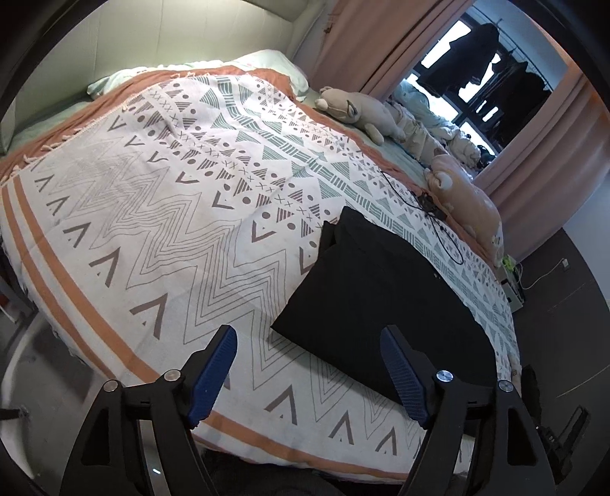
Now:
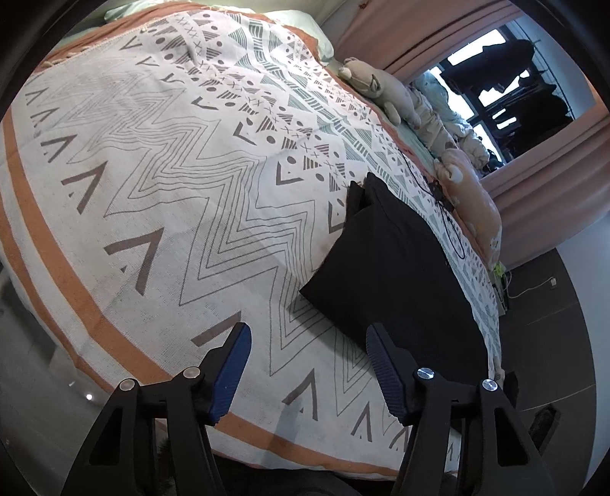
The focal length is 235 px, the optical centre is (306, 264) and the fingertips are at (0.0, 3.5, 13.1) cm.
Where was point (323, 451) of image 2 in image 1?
[305, 450]
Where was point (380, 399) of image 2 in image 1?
[361, 408]
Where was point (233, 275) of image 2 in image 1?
[220, 320]
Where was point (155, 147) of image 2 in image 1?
[152, 228]
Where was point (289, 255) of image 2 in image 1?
[264, 299]
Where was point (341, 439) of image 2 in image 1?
[321, 441]
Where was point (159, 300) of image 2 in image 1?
[169, 341]
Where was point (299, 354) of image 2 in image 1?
[277, 373]
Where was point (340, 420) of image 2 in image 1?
[318, 425]
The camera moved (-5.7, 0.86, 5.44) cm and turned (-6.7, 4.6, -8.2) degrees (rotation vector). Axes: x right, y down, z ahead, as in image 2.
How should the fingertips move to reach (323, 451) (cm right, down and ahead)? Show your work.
Same point in image 1: (305, 450)
Lens distortion: too large to triangulate
Estimated depth ≈ 15.0 cm
Right of the camera ≈ 1.4 cm
Down from the camera ≈ 15.6 cm
From the fingertips = (right, down, depth) − fingertips = (1.4, 15.6, 15.0) − (0.0, 3.5, 13.1) = (1.4, 12.1, 1.9) cm
Between the fingers? no
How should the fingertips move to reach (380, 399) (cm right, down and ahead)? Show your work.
Same point in image 1: (361, 408)
Lens distortion: too large to triangulate
Estimated depth ≈ 20.6 cm
Right of the camera ≈ 7.7 cm
Down from the camera ≈ 13.9 cm
From the fingertips = (right, down, depth) − fingertips = (7.7, 13.9, 20.6) − (0.0, 3.5, 13.1) = (7.7, 10.4, 7.5) cm
Between the fingers? no
